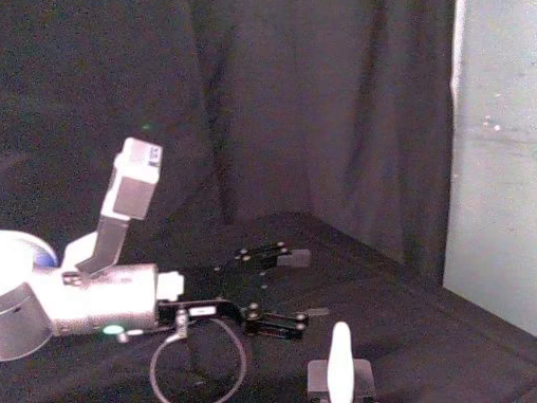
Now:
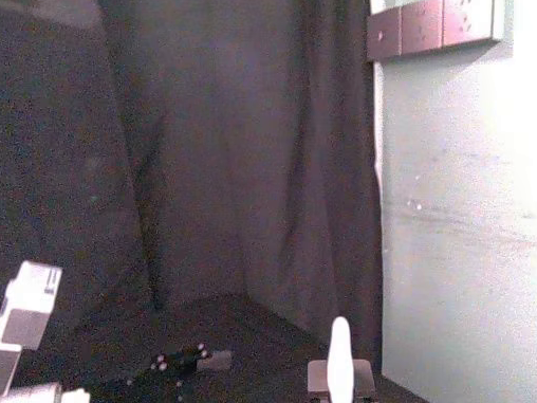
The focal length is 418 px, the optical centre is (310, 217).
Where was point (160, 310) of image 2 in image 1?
[230, 223]
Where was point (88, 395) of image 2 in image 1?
[181, 277]
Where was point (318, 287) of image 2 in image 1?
[383, 211]
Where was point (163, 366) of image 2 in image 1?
[246, 258]
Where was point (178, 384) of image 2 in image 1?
[261, 274]
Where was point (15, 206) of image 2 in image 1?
[97, 117]
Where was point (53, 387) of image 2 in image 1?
[152, 266]
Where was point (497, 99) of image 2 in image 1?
out of view
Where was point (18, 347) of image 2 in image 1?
[127, 217]
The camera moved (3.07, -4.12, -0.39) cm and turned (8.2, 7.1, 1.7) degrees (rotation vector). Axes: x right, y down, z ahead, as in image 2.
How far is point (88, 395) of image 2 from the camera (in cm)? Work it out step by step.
Match in image 1: (181, 277)
Lens distortion: small
With the camera's turn undone = (181, 277) rotated by (-8.2, -7.1, -1.7) degrees = (119, 349)
Parallax in y = 349 - 395 = -46 px
Pixels from centre = 349 - 217 = 132 px
Depth = (focal length * move down - pixels from centre * move ahead) / parallax = (418 * (-4.12) - 132 * (-0.39)) / (-46) = (-1722.16 - (-51.48)) / (-46) = -1670.68 / (-46) = 36.3 cm
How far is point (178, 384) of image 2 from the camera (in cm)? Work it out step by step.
Match in image 1: (261, 274)
Lens distortion: small
With the camera's turn undone = (261, 274) rotated by (-8.2, -7.1, -1.7) degrees = (208, 341)
Parallax in y = 341 - 384 = -43 px
Pixels from centre = 341 - 217 = 124 px
Depth = (focal length * move down - pixels from centre * move ahead) / parallax = (418 * (-4.12) - 124 * (-0.39)) / (-43) = (-1722.16 - (-48.36)) / (-43) = -1673.8 / (-43) = 38.9 cm
